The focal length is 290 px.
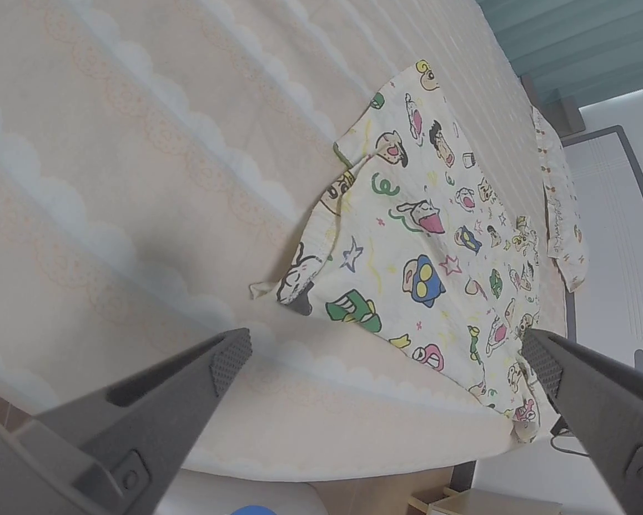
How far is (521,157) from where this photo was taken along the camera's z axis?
65.9cm

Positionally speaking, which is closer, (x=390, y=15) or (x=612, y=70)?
(x=390, y=15)

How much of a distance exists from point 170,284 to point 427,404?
9.51 inches

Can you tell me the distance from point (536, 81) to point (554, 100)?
0.202 meters

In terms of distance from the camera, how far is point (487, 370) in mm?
329

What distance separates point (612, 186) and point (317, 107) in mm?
1537

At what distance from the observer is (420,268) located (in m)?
0.228

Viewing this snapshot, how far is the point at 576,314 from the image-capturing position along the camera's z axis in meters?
0.870

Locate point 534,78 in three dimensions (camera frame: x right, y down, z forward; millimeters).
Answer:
(1236, -1025, 1166)

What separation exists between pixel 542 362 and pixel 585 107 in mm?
2065

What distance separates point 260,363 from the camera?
164 mm

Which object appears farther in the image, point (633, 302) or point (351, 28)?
point (633, 302)

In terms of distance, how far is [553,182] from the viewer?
79.4 centimetres

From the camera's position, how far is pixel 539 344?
0.076m

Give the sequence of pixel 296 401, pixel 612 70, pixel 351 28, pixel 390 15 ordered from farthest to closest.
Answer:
pixel 612 70 > pixel 390 15 > pixel 351 28 > pixel 296 401

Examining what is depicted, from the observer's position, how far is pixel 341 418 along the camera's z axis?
19.6 centimetres

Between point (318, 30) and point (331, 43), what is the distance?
1.7 centimetres

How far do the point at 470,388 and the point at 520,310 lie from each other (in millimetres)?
253

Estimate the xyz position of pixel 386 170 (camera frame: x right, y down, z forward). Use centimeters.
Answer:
(5.5, -7.3, 23.3)

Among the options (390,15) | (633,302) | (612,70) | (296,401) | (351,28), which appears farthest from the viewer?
(612,70)

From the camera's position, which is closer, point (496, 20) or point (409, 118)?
point (409, 118)

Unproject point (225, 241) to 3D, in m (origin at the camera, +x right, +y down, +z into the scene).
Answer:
(-0.052, -0.008, 0.156)

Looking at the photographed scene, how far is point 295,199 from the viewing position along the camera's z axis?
0.187 metres
